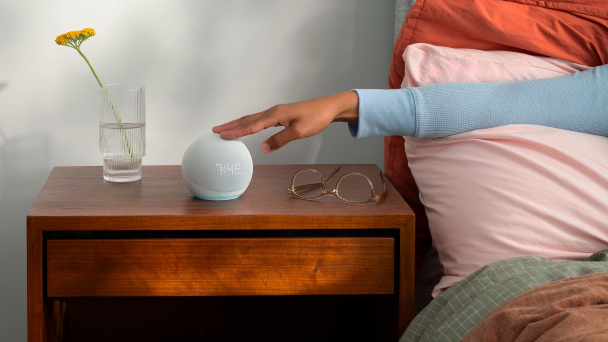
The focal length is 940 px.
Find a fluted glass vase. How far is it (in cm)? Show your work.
Pixel: (122, 130)
Endpoints: (122, 83), (122, 182)
Span in the image = 182 - 83 = 99 px
True span ≈ 14.1 cm
Distance from the camera = focal length × true span / span in the image = 940 × 14.1 / 99 = 133.9 cm
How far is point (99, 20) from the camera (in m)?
1.538
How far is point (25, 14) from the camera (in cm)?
152.1
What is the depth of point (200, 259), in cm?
119.5
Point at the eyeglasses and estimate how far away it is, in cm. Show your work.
Pixel: (342, 191)
Endpoints: (290, 183), (385, 191)
Span in the image = √((385 - 290)² + (191 - 183)²) = 95 px
True span ≈ 13.4 cm
Distance from the camera = focal length × true span / span in the image = 940 × 13.4 / 95 = 132.6 cm
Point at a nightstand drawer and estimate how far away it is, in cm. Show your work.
Pixel: (221, 267)
Endpoints: (46, 267), (394, 267)
Span in the image = 394 - 46 = 348 px
True span ≈ 44.5 cm
Distance from the camera = focal length × true span / span in the image = 940 × 44.5 / 348 = 120.2 cm
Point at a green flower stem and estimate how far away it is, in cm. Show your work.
Pixel: (108, 97)
Endpoints: (76, 39), (138, 164)
Span in the image = √((138 - 76)² + (164 - 39)²) = 140 px
True span ≈ 20.3 cm
Distance from the camera = focal length × true span / span in the image = 940 × 20.3 / 140 = 136.3 cm
